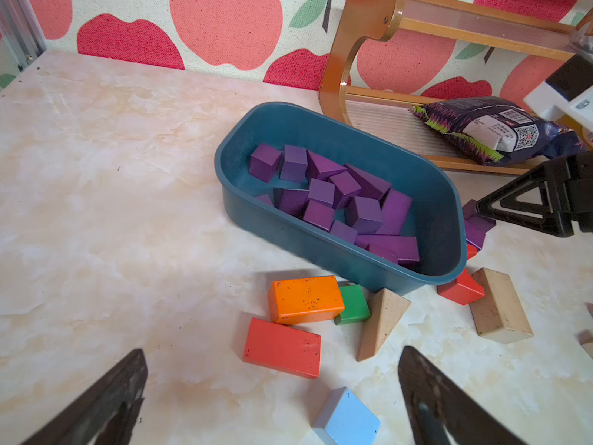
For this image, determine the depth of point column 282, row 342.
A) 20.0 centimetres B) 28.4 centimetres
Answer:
A
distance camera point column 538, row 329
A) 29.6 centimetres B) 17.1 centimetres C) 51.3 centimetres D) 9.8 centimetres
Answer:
A
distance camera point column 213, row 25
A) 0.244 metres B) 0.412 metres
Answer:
B
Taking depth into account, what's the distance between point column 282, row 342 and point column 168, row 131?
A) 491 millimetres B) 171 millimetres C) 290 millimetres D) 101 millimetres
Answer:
C
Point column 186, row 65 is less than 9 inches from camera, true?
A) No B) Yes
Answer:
A
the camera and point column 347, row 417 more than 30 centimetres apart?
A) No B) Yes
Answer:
A
